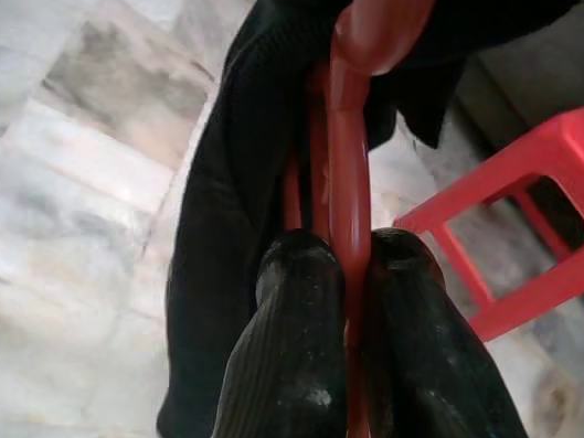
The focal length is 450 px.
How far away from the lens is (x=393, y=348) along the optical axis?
0.204 feet

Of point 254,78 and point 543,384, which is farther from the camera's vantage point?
point 543,384

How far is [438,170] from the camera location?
115.8 centimetres

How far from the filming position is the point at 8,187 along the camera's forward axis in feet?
2.527

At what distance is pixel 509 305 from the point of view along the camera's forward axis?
868mm

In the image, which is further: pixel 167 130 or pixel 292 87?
pixel 167 130

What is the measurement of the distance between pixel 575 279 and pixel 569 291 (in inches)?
1.12

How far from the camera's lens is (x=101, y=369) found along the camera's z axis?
0.698 m

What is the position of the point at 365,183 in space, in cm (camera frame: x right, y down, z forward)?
(1.5, -0.7, 9.3)

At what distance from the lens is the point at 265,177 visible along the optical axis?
127mm

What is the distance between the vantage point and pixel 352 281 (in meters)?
0.086

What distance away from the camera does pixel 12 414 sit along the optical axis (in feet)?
2.093

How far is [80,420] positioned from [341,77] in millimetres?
736

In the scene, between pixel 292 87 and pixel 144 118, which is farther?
pixel 144 118

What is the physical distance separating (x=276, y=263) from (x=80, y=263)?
0.762 meters

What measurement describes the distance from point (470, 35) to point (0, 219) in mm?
831

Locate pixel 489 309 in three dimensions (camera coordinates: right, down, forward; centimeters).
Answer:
(40.8, 18.7, 89.7)

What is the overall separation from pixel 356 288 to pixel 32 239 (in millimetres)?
789

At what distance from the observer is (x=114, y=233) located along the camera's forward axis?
2.601 feet

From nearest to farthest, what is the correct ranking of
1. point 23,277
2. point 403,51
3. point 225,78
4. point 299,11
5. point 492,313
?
point 403,51 → point 299,11 → point 225,78 → point 23,277 → point 492,313

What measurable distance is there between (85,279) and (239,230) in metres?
0.692

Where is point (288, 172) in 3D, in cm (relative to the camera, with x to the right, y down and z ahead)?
(-0.1, -1.3, 12.8)

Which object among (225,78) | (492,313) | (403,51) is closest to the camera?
(403,51)
